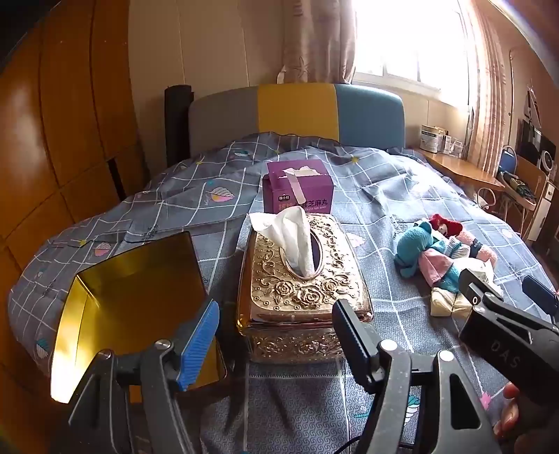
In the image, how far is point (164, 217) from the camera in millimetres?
504

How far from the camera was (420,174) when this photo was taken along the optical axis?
0.584 metres

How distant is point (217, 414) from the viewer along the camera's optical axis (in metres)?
0.170

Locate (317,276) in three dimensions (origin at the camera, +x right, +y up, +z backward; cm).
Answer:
(3.8, -2.9, -18.8)

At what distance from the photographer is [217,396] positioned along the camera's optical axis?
7.38 inches

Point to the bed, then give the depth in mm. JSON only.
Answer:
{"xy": [217, 182], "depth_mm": 573}

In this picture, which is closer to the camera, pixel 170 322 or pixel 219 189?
pixel 170 322

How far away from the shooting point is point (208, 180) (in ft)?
2.184

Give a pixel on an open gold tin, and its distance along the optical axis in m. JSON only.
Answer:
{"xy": [140, 297], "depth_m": 0.310}

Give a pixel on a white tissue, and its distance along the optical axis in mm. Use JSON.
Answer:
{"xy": [290, 238], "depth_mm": 193}

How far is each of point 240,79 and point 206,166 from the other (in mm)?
718

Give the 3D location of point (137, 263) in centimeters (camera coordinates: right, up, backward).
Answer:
(-26.2, -3.8, -34.8)

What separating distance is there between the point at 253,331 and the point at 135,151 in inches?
58.21

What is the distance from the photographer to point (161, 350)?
66 millimetres

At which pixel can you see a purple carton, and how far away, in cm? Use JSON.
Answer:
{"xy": [297, 189], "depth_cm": 29.9}

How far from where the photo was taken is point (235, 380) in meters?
0.203

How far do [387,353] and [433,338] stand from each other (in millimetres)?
248

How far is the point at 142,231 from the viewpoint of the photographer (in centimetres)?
46.8

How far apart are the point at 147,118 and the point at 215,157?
871 millimetres

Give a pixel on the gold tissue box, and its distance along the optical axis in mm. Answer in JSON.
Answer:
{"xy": [300, 290], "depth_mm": 177}

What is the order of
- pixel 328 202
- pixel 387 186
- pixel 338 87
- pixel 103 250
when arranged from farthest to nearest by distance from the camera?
pixel 338 87 → pixel 387 186 → pixel 103 250 → pixel 328 202

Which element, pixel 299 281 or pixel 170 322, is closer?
pixel 299 281
